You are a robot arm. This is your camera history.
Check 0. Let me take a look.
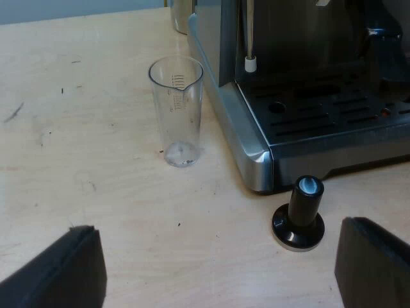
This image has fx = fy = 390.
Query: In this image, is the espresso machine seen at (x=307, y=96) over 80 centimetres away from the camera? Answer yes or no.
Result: No.
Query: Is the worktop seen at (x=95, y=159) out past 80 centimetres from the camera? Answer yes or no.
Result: No.
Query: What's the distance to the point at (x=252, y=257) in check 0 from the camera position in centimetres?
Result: 35.9 centimetres.
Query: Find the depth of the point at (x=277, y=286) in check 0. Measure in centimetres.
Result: 34.1 centimetres.
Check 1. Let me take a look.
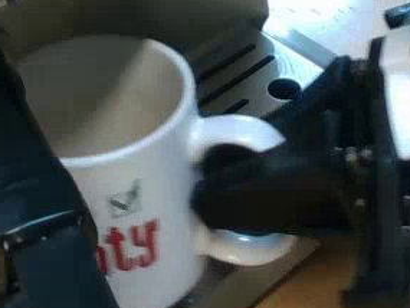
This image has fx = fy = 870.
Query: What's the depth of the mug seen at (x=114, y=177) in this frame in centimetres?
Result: 31.4 centimetres.
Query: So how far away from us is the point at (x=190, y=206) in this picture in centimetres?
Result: 34.6 centimetres.
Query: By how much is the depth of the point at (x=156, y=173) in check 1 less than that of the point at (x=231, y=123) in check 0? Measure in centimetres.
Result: 9.1 centimetres.
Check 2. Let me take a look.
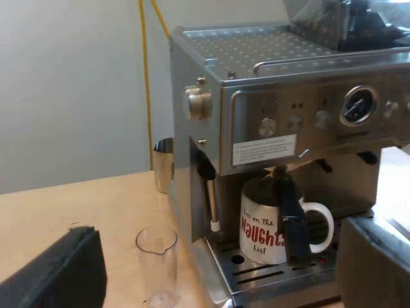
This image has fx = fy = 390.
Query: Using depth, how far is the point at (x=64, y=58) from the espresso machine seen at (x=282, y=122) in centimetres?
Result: 87.5 centimetres.
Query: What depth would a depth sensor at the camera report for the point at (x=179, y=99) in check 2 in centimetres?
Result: 54.0 centimetres.
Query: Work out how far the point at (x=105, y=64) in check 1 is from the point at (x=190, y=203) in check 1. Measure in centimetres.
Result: 6.9 centimetres.
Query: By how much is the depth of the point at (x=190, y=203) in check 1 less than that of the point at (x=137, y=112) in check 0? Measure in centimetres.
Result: 14.8 centimetres.
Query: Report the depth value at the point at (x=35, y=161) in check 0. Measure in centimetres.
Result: 43.6 centimetres.
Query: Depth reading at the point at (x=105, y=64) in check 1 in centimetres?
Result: 36.4 centimetres.
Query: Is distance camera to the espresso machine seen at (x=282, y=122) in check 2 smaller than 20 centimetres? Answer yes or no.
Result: No.
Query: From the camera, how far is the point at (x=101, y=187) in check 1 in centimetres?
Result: 31.5 centimetres.
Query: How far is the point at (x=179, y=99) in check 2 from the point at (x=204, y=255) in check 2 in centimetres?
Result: 22.0 centimetres.
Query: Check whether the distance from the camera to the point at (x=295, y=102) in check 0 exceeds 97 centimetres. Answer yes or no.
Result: No.
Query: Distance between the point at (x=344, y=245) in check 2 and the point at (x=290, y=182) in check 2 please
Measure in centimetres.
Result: 32.7 centimetres.
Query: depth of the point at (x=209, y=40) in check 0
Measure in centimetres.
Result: 46.0 centimetres.
